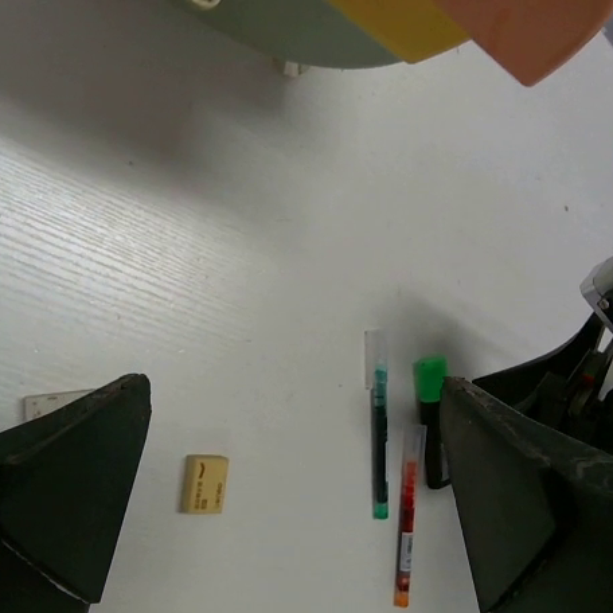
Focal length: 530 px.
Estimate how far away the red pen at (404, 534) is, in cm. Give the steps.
Physical size ≈ 14.0 cm
Edge pixels: (398, 606), (415, 426)
Size in pixels = √((415 − 398)² + (606 − 426)²) = 181 px
Depth = focal length × physical size / size in pixels = 530 × 14.0 / 181 = 41.0 cm
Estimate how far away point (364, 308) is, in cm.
38.8
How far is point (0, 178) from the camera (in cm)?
25.7
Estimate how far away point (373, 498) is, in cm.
39.3
